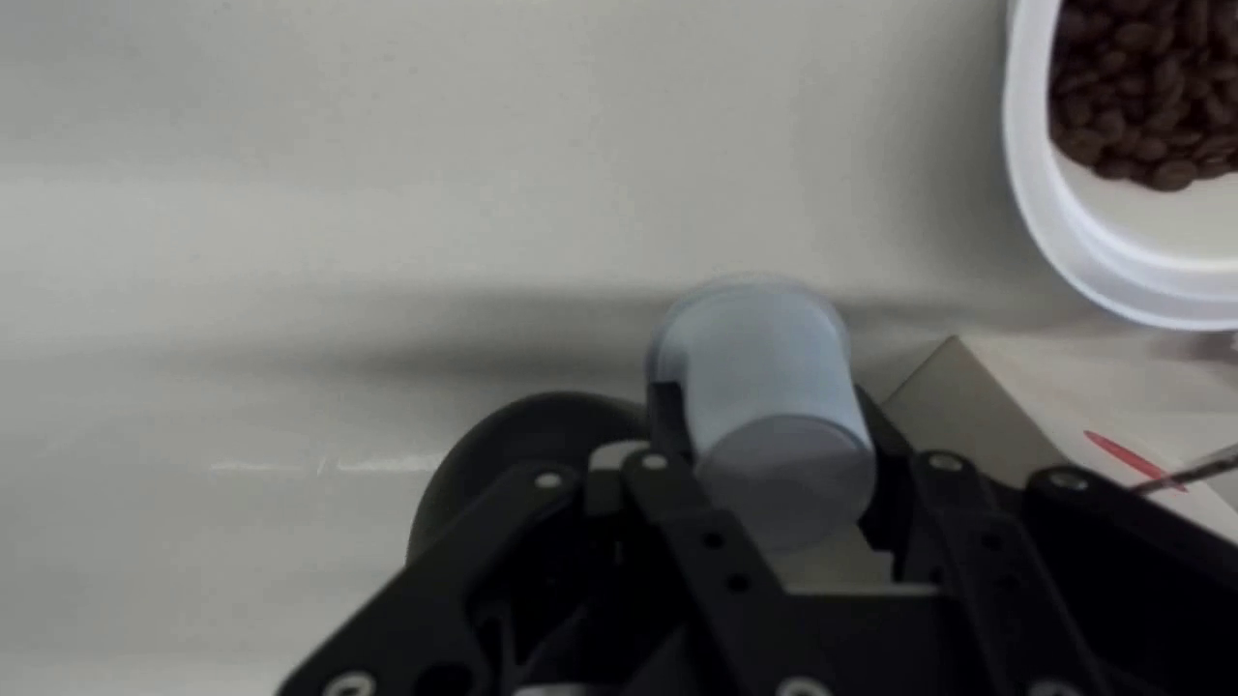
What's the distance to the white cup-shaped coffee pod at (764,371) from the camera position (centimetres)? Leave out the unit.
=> 15
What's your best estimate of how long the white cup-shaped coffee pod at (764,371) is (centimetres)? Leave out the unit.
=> 7
